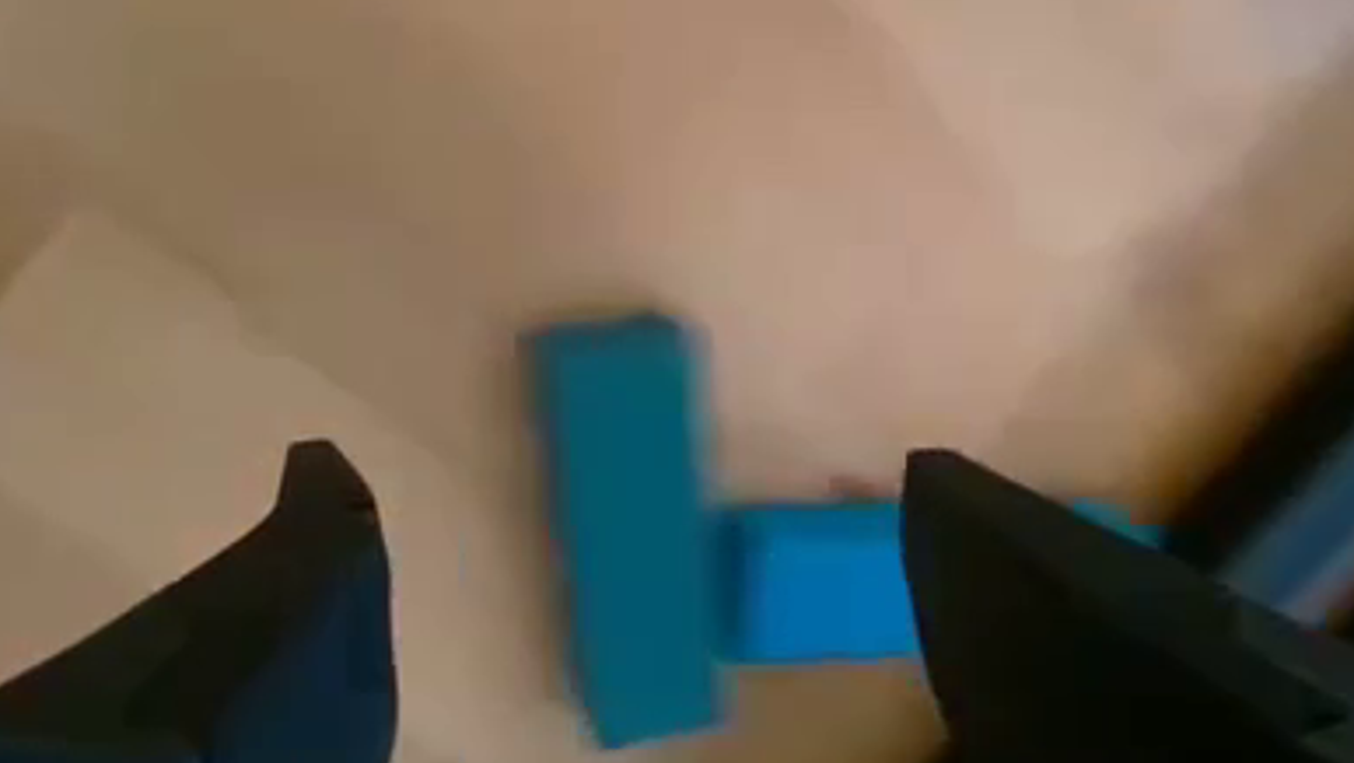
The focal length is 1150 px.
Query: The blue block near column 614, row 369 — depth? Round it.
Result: 18 centimetres
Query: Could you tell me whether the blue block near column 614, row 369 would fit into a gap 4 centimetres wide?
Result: yes
